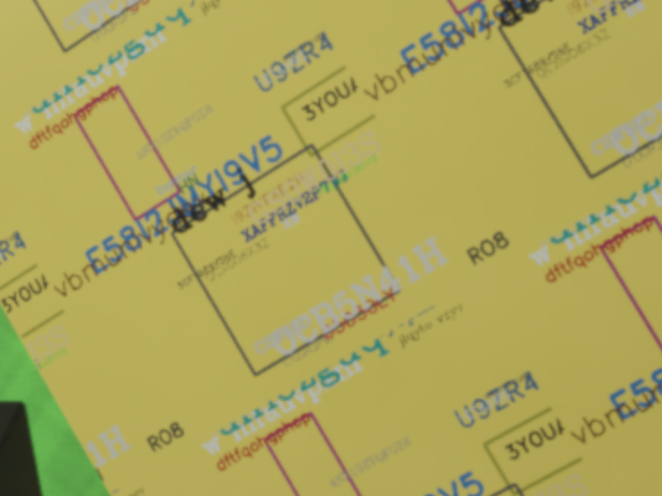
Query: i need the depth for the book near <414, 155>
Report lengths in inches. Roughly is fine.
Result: 7 inches.
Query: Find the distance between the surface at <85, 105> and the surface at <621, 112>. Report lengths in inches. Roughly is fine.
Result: 4 inches.
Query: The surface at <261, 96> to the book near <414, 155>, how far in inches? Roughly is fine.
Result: 1 inch.
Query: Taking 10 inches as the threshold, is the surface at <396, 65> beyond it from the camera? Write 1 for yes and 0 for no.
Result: 0
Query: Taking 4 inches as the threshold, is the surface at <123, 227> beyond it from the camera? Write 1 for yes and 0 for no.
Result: 1
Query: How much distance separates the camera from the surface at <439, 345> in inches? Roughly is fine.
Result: 7 inches.
